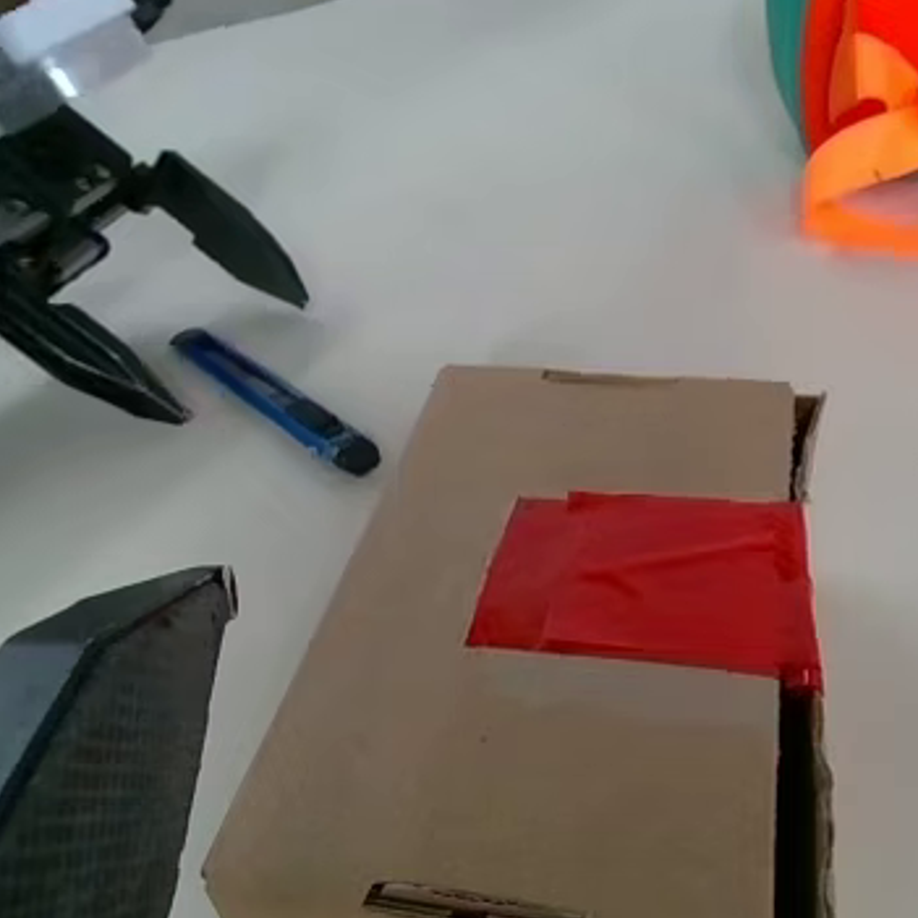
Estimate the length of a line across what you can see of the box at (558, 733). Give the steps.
Real size ≈ 9.2 cm
Edge pixels: (279, 717), (819, 748)
Size in pixels = √((819 − 279)² + (748 − 717)²) = 541 px
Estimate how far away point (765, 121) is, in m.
0.498
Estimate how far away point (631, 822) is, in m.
0.157
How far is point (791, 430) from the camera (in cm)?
23.0
